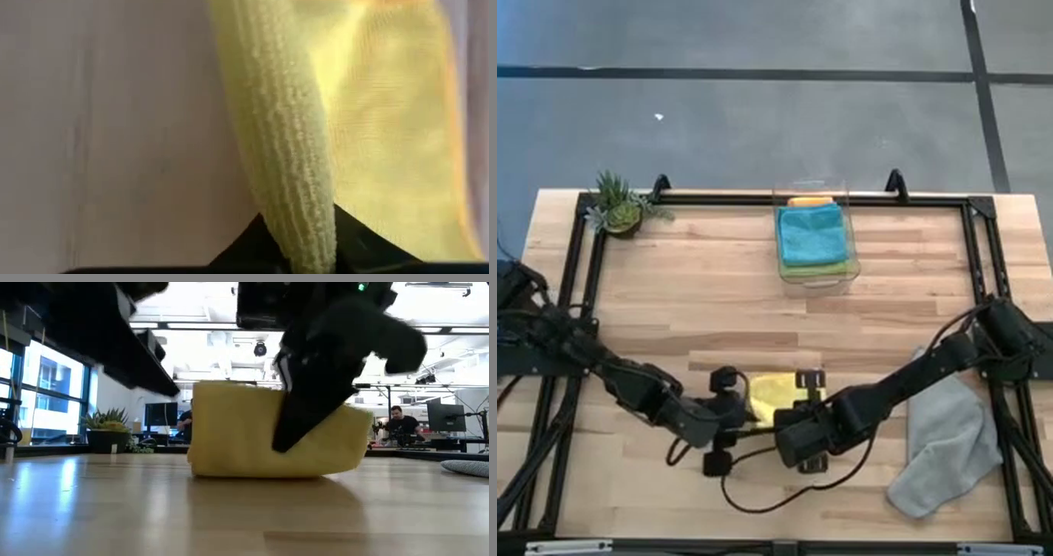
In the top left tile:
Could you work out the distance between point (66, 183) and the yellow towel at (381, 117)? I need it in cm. It's about 13.3 cm.
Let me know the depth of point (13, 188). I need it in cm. Looks like 12.0 cm.
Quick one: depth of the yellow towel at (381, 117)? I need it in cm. Roughly 13.9 cm from the viewpoint.
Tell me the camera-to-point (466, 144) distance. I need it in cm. Maybe 15.1 cm.
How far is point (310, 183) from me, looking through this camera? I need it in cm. I'd say 7.5 cm.
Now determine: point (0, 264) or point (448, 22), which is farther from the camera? Point (448, 22) sits farther back.
